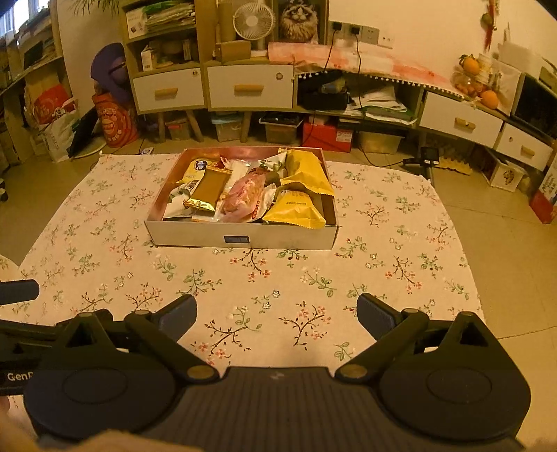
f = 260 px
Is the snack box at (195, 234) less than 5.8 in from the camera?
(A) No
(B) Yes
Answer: A
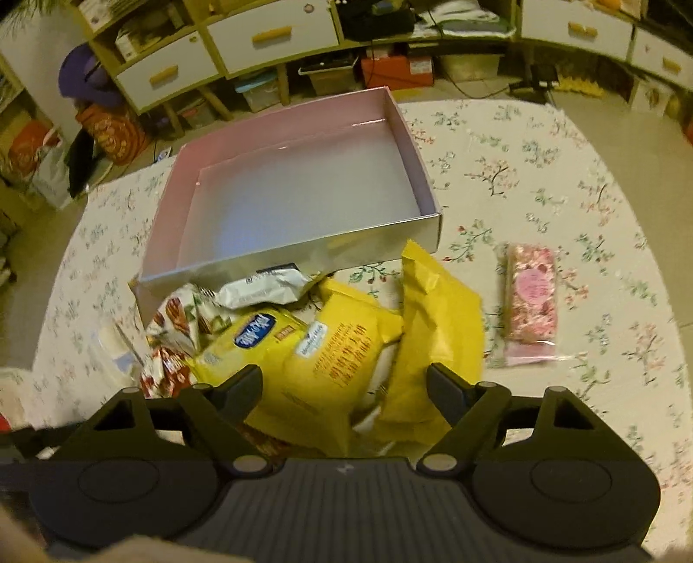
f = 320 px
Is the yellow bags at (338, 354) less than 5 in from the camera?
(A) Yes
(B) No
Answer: B
